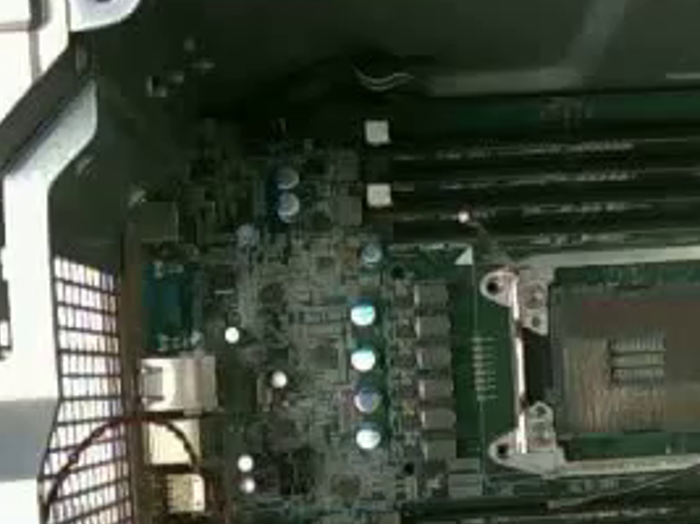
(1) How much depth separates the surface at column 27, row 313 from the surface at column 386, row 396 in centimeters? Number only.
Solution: 12
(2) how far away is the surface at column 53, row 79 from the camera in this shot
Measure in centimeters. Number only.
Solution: 22
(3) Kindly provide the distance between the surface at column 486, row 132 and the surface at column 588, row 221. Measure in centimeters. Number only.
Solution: 5
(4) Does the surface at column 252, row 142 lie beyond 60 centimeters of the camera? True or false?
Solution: false
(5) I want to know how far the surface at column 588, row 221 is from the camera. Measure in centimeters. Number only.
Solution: 35
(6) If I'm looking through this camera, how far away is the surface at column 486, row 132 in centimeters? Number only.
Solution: 35
